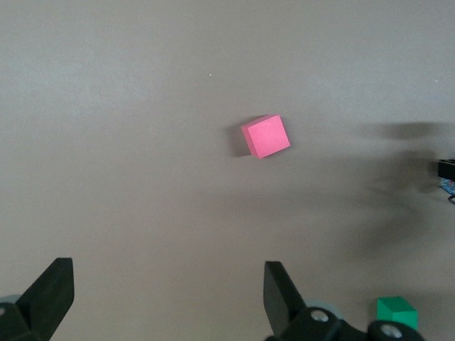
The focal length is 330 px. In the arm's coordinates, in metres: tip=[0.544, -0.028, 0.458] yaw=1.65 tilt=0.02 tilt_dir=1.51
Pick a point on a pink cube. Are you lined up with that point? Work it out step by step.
Pink cube: at (266, 135)
Where the gripper would land: (179, 166)
Gap right in the picture ≈ 0.150 m
Gap up in the picture ≈ 0.059 m
Picture right, in the arm's axes = (cos(yaw), sin(yaw)) = (cos(1.65), sin(1.65)) = (-0.079, 0.997)
Picture up, in the arm's axes = (-sin(yaw), cos(yaw)) = (-0.997, -0.079)
Move = gap right · picture right + gap up · picture up = 0.150 · (-0.079, 0.997) + 0.059 · (-0.997, -0.079) = (-0.071, 0.145) m
Goal = tip + move = (0.544, -0.028) + (-0.071, 0.145) = (0.473, 0.117) m
Distance to move = √((-0.071)² + 0.145²) = 0.161 m
Lined up (within 0.02 m)? 0.161 ≥ 0.02, so no
